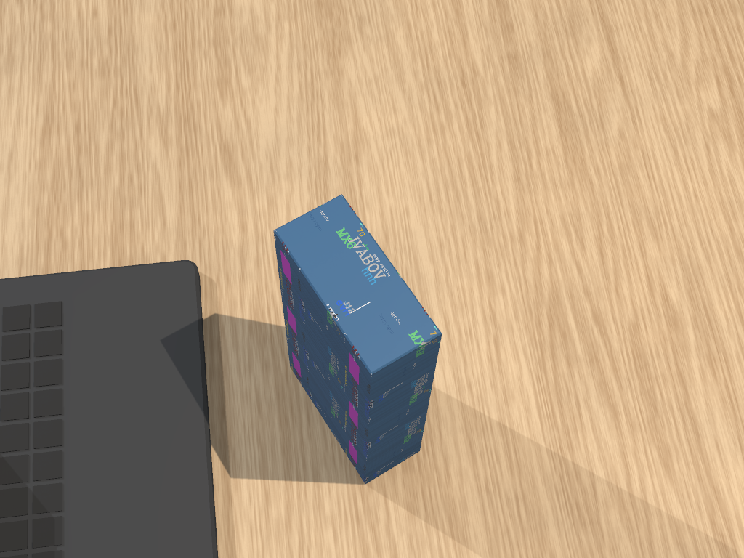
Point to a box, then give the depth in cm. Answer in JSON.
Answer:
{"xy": [356, 336], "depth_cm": 49.2}

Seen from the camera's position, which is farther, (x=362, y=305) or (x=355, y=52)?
(x=355, y=52)

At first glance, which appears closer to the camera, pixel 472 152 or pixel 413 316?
pixel 413 316

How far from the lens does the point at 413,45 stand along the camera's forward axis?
30.75 inches

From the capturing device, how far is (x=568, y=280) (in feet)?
2.295

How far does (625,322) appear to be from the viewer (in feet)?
2.255

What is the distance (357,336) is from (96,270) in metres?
0.253

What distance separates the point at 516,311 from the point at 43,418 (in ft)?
0.955

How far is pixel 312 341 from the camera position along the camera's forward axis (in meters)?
0.567

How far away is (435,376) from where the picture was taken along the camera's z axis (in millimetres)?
669

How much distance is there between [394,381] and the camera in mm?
512

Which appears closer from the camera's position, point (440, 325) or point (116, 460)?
point (116, 460)

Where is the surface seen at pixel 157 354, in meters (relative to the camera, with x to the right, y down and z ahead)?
(-0.128, 0.045, 0.659)

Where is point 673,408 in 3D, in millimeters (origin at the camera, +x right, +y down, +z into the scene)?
(181, 78, 662)

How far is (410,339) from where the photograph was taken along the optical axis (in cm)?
49.2

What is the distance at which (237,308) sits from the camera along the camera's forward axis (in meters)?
0.686

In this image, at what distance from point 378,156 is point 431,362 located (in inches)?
9.85

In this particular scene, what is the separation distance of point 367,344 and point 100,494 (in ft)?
0.716
